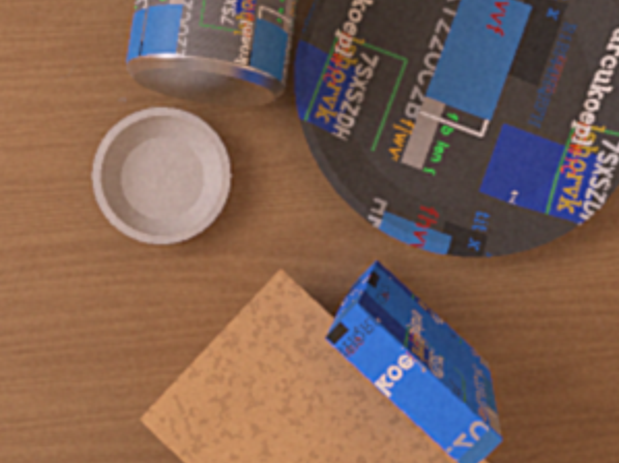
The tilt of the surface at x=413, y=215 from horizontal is 30 degrees.
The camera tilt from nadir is 7 degrees.
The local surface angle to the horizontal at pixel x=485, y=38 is 0 degrees.
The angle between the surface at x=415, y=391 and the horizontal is 16 degrees.
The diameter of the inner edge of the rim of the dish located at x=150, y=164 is 2.3 in.
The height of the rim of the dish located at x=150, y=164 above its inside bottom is 0.4 in.
